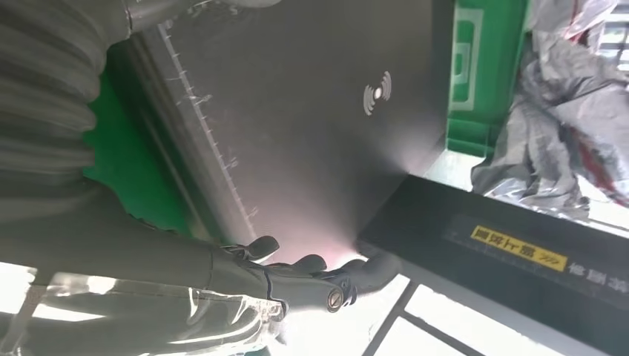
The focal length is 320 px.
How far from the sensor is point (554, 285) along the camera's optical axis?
32.2 cm

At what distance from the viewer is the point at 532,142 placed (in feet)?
1.686

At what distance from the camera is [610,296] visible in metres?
0.304

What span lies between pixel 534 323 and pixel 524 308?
0.048ft

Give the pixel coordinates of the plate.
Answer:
(311,111)

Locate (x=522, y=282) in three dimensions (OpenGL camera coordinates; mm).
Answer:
(219, -105, -332)

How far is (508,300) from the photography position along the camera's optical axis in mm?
321

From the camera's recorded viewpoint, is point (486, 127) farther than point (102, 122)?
Yes

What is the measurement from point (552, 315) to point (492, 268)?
2.58 inches

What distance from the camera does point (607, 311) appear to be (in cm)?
29.4

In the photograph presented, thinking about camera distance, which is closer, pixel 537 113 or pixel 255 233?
pixel 255 233

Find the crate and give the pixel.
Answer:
(478,74)

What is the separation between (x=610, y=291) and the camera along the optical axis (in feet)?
1.006

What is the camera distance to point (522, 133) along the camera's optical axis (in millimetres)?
527

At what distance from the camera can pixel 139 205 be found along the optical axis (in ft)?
0.981

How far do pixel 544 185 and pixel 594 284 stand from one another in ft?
0.656

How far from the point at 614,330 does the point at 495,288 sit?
94 mm

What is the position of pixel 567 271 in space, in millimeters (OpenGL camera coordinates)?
(265, -93, -330)
